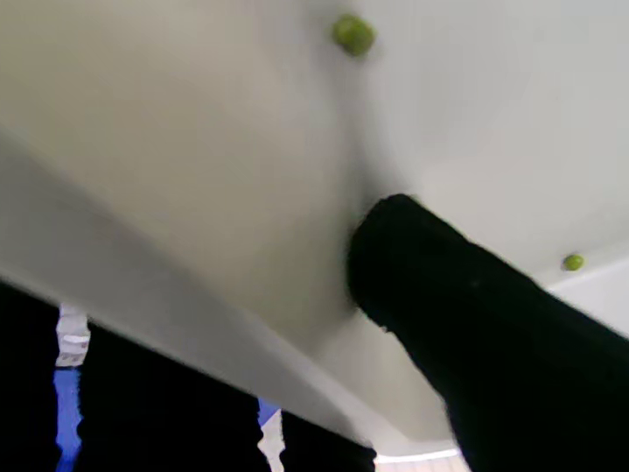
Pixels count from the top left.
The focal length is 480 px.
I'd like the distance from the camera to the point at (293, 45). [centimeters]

About 7.2 centimeters.

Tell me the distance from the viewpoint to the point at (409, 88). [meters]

Its depth is about 0.086 meters.

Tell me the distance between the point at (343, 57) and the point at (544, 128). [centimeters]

roughly 5.1 centimeters

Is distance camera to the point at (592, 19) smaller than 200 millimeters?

Yep.

